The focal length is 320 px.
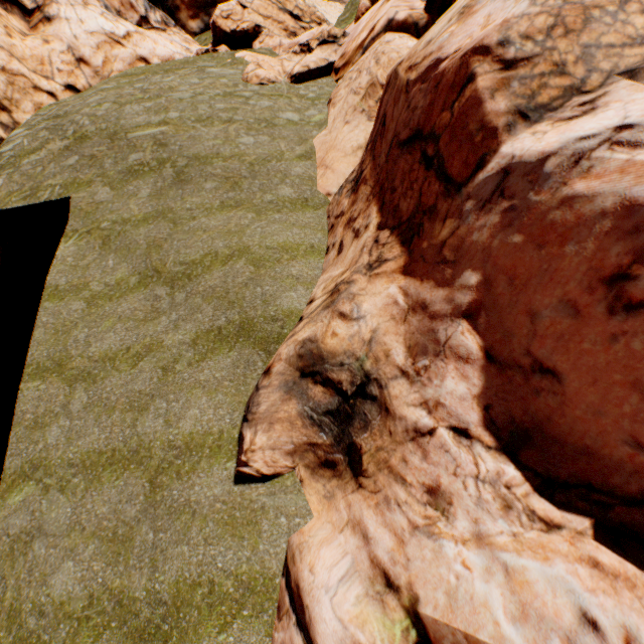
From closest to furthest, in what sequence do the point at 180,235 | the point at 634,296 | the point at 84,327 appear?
the point at 634,296
the point at 84,327
the point at 180,235

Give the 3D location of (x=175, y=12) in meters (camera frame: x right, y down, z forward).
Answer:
(-13.67, -28.89, 30.06)

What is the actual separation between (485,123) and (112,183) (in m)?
15.6

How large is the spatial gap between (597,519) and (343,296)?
564 cm

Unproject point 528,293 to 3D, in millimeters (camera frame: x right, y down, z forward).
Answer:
(2885, -400, 4492)

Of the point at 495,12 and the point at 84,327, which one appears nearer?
the point at 495,12

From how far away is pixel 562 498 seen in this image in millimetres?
4016

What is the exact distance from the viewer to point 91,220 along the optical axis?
13.7 m

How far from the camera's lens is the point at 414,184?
689 cm

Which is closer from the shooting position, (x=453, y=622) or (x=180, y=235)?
(x=453, y=622)

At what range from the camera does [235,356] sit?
939 cm

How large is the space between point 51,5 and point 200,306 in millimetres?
27956

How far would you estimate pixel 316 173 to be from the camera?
13992 millimetres

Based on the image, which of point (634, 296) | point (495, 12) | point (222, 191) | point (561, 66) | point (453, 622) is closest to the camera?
point (634, 296)

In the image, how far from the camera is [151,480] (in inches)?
314

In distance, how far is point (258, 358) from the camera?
30.2 feet

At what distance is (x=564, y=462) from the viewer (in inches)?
165

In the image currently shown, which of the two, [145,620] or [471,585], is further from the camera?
[145,620]

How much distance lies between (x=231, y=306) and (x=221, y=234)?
340 centimetres

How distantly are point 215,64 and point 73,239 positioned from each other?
636 inches

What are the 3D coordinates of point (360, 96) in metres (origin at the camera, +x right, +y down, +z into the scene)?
(1.67, -9.76, 13.91)

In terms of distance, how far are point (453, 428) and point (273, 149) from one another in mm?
14185

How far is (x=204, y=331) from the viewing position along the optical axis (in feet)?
32.6
